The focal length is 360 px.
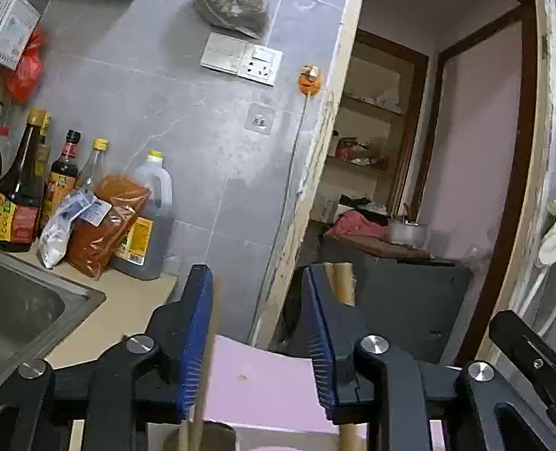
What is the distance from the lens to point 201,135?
2.457ft

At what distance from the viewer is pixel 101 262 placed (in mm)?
610

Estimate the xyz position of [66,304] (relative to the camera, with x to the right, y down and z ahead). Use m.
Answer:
(-0.306, 0.124, 0.459)

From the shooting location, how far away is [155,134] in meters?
0.734

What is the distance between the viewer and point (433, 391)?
76mm

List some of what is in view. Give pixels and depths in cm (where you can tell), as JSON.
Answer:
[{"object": "doorway", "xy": [428, 150], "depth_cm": 195.4}, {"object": "wooden handle", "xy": [340, 281]}, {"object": "pink cloth", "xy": [263, 381], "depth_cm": 42.9}, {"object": "wooden chopstick", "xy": [195, 422]}]

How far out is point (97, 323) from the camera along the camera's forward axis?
1.452 ft

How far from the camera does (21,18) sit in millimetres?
509

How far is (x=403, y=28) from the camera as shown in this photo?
1978 millimetres

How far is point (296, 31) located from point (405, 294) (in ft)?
3.140

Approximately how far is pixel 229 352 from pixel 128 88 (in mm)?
595

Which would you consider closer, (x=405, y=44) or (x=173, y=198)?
(x=173, y=198)

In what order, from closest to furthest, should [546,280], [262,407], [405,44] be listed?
[262,407]
[546,280]
[405,44]

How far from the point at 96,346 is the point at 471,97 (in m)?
1.877

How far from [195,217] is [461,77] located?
5.576 ft

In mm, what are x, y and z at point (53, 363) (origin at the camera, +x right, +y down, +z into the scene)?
(-231, 154, 310)

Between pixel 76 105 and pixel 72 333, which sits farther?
pixel 76 105

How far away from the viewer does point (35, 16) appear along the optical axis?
54.9 centimetres
